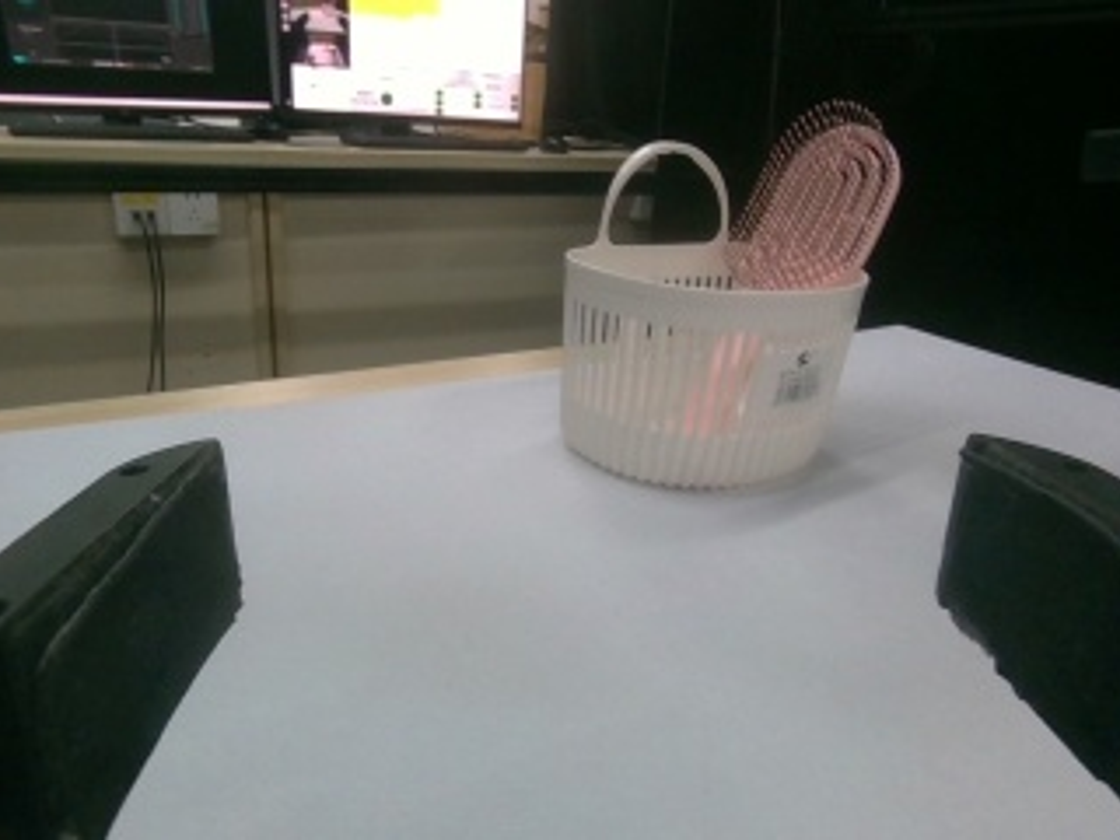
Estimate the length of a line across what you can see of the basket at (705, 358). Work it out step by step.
Real size ≈ 13.9 cm
Opposite edges: (567, 284), (842, 364)
Size in the image = √((842 − 567)² + (364 − 284)²) = 286 px
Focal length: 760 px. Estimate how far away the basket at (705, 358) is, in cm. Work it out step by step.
Distance = focal length × real size ÷ size in the image = 760 × 13.9 ÷ 286 = 36.9 cm
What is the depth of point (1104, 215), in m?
0.919
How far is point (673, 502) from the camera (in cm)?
35.8
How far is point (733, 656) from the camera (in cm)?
26.0
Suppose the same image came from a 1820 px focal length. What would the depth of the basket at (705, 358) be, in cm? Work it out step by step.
Distance = focal length × real size ÷ size in the image = 1820 × 13.9 ÷ 286 = 88.5 cm
